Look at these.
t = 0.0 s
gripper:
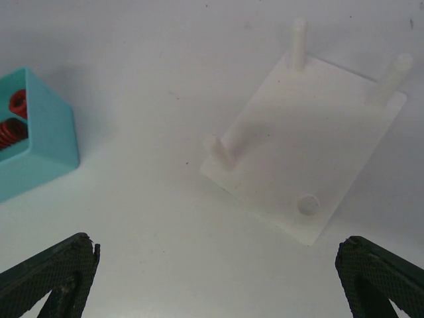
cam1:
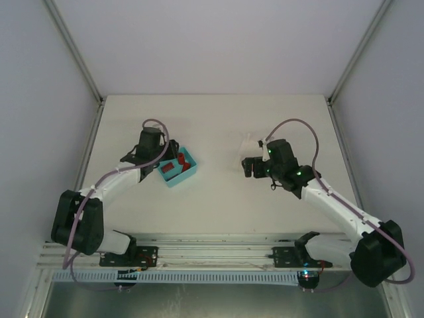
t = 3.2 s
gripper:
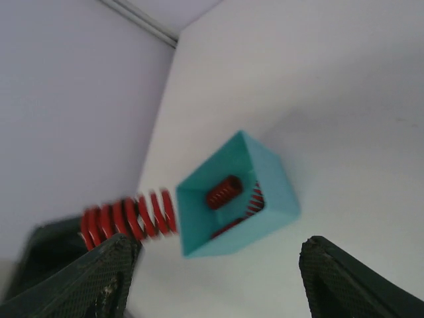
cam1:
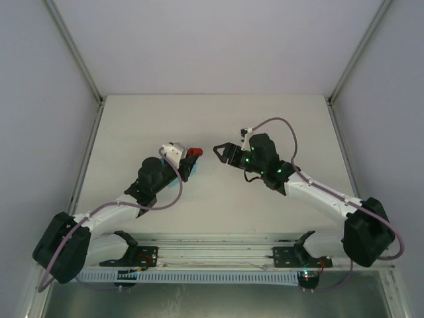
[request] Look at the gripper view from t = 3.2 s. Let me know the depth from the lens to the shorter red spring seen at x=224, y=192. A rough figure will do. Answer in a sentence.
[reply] Relative to the camera, the shorter red spring seen at x=224, y=192 sits at a depth of 37 centimeters.
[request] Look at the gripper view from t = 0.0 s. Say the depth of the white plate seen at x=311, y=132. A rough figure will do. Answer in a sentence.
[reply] From the lens, the white plate seen at x=311, y=132 is about 25 centimeters away.
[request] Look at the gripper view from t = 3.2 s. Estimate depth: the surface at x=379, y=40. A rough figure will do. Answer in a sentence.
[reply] The depth at the surface at x=379, y=40 is 28 centimeters.
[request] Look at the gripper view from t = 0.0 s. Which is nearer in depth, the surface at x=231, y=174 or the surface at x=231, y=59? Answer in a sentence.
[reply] In the comparison between the surface at x=231, y=174 and the surface at x=231, y=59, the closer to the camera is the surface at x=231, y=174.
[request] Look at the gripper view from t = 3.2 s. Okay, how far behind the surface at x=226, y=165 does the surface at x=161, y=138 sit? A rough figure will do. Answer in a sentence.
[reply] Along the viewing axis, the surface at x=161, y=138 lies beyond the surface at x=226, y=165 by 27 centimeters.
